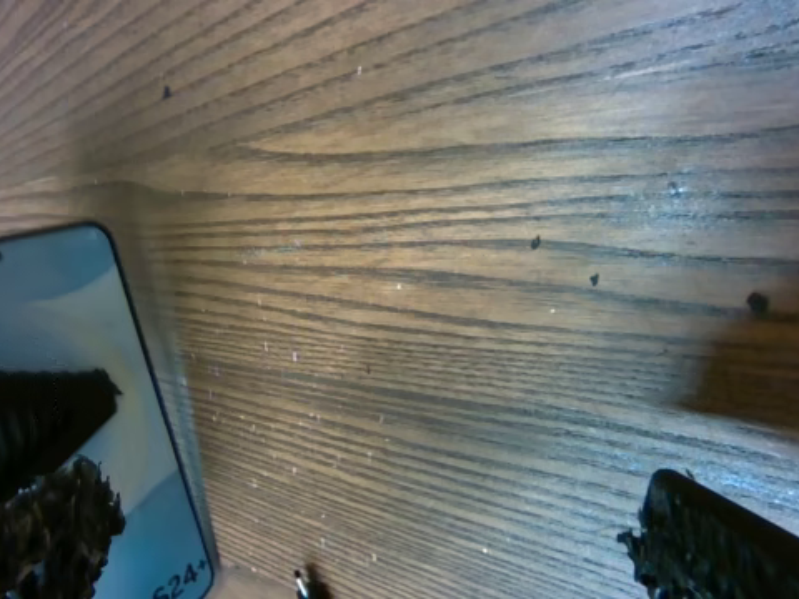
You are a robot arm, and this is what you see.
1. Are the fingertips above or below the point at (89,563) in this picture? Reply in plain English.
The fingertips appear above the point at (89,563) in the picture.
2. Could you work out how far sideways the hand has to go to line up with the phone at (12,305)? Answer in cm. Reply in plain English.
Just about 11 centimeters to the left.
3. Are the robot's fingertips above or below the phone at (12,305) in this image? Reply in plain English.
The robot's fingertips appear below the phone at (12,305) in the image.
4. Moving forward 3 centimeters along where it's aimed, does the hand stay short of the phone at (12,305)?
Yep
